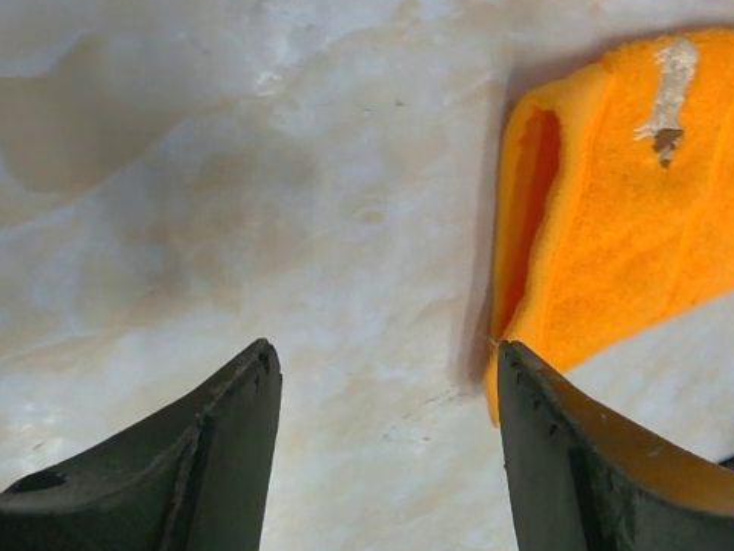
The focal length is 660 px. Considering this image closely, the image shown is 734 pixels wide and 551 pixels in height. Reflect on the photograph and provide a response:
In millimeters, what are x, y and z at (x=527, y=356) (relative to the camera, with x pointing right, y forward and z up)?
(32, 131, -16)

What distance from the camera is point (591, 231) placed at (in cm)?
21.5

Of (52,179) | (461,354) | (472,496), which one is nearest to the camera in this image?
(52,179)

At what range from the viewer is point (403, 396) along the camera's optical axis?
226 mm

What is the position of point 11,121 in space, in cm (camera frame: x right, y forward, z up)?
(-6.7, 12.5, 2.9)

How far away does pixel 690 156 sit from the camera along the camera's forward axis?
8.88 inches

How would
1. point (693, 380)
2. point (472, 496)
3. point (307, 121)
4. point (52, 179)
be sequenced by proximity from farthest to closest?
point (693, 380) → point (472, 496) → point (307, 121) → point (52, 179)

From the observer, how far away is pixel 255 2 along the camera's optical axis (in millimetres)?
136

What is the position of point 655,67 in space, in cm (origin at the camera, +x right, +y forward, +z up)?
(8.7, 19.4, 6.2)

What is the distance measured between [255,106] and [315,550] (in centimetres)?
17.3

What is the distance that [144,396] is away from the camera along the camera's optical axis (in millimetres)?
172

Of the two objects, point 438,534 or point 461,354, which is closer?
point 461,354

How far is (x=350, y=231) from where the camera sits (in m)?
0.179

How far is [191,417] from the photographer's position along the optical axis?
0.099 meters

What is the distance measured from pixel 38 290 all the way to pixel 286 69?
72mm

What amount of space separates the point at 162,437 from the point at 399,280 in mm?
115

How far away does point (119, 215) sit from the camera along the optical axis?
145 millimetres

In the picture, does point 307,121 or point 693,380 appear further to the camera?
point 693,380

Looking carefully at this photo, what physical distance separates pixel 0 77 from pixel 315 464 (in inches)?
5.90

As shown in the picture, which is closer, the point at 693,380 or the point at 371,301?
the point at 371,301

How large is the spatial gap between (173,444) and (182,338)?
0.277 ft

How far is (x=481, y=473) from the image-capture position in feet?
0.921

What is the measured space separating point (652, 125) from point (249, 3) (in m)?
0.134
